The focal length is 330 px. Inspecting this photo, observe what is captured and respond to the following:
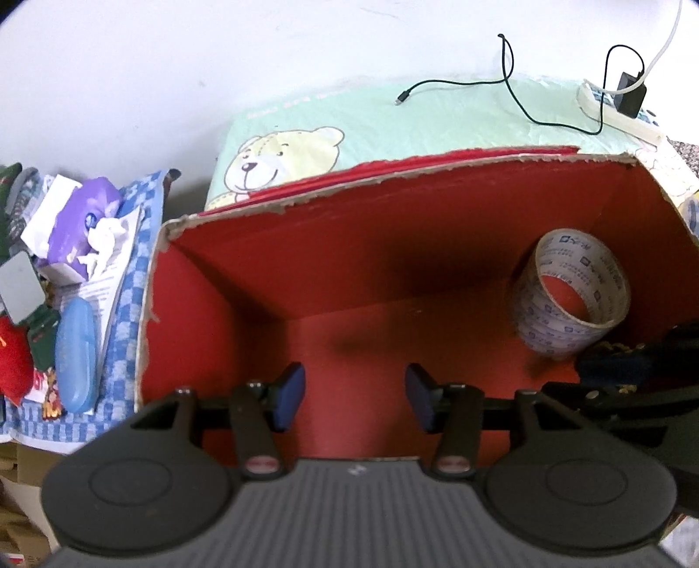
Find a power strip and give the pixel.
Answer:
[628,122]

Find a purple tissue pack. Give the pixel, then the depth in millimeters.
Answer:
[83,227], 309 millimeters

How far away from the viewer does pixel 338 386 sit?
22.4 centimetres

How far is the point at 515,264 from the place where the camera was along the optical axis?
232 mm

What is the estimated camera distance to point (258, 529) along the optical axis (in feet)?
0.129

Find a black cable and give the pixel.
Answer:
(516,96)

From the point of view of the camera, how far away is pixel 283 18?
325mm

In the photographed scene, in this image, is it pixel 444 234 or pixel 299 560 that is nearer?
pixel 299 560

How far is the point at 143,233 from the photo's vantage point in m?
0.348

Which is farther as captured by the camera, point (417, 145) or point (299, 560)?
point (417, 145)

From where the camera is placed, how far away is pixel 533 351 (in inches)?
8.57

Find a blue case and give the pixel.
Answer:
[76,354]

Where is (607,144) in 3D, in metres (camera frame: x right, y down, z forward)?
(0.360, -0.210, 0.333)

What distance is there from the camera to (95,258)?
32.1 cm

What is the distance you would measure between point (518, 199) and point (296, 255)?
0.134 metres

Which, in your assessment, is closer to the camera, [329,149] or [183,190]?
[329,149]

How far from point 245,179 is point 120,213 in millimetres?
226

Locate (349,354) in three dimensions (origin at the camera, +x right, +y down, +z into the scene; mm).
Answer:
(-8, 47, 235)

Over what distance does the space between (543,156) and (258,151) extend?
0.344 meters

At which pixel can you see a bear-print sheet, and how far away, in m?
(393, 127), 0.374 m

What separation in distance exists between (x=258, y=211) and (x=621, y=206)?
0.232 meters

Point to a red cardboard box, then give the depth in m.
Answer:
(349, 244), 0.183 m

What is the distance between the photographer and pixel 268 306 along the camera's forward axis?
0.227m
